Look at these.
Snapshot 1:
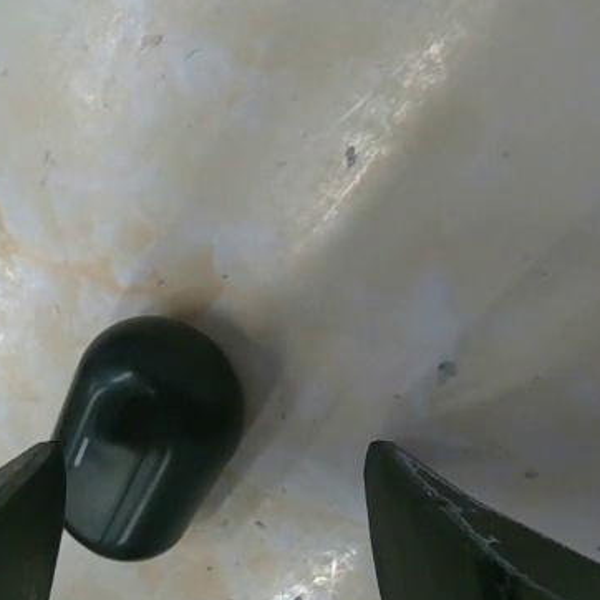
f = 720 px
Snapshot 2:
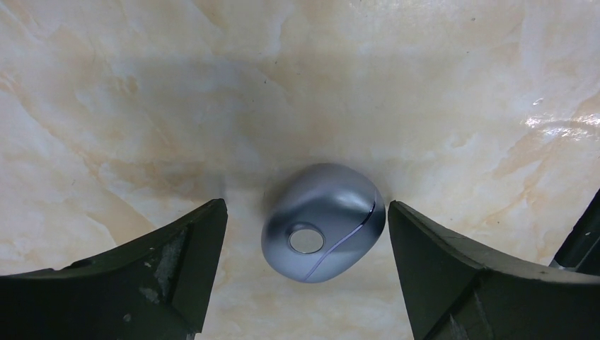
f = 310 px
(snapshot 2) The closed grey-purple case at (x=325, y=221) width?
From the image, the width of the closed grey-purple case at (x=325, y=221) is estimated at 4.7 cm.
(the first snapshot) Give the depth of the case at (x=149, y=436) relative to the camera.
The distance from the camera to the case at (x=149, y=436) is 14.7 cm.
